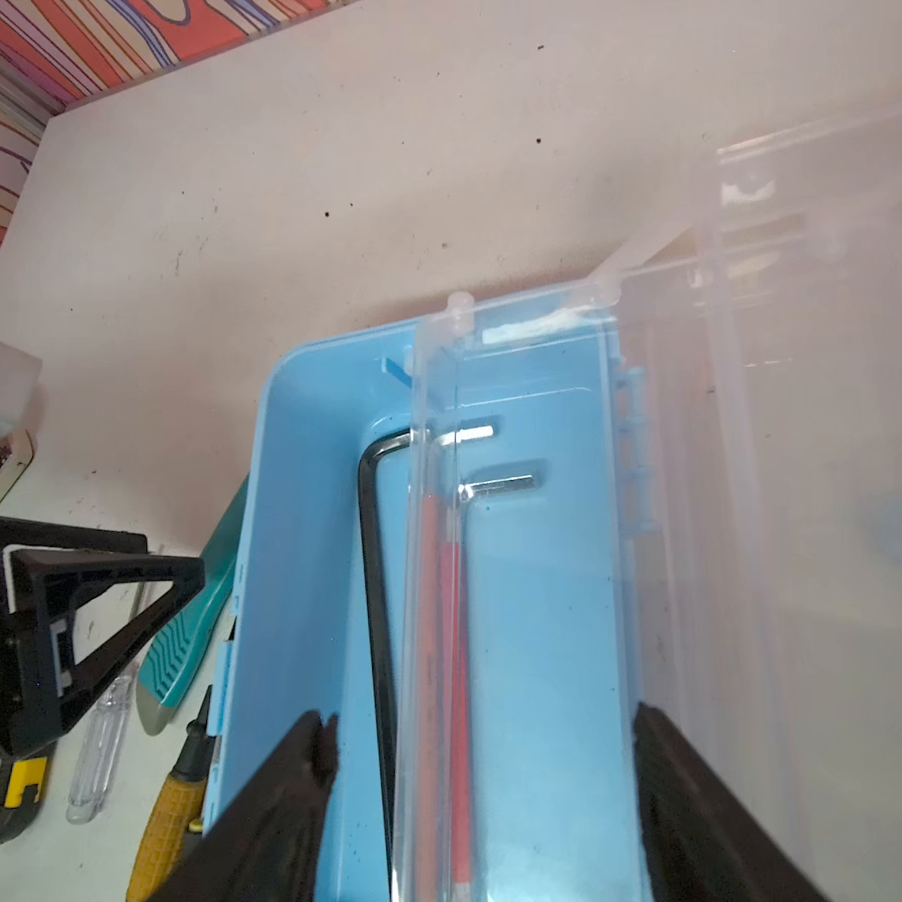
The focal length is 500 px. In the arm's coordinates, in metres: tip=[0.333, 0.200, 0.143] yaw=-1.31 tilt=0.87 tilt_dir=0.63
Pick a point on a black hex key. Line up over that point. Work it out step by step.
Black hex key: pixel (376, 594)
Where the gripper would land: (592, 677)
Offset right in the image ≈ -0.104 m
Offset up in the image ≈ 0.034 m
Image right, in the arm's axes = (cos(yaw), sin(yaw)) = (cos(-1.31), sin(-1.31)) = (0.258, -0.966)
Image up, in the arm's axes = (-sin(yaw), cos(yaw)) = (0.966, 0.258)
Move = offset right × image right + offset up × image up = -0.104 × (0.258, -0.966) + 0.034 × (0.966, 0.258) = (0.006, 0.109) m
New position = tip + move = (0.333, 0.200) + (0.006, 0.109) = (0.339, 0.309) m
Distance to move = √(0.006² + 0.109²) = 0.109 m
Lined up before moving (within 0.02 m)? 0.109 ≥ 0.02, so no
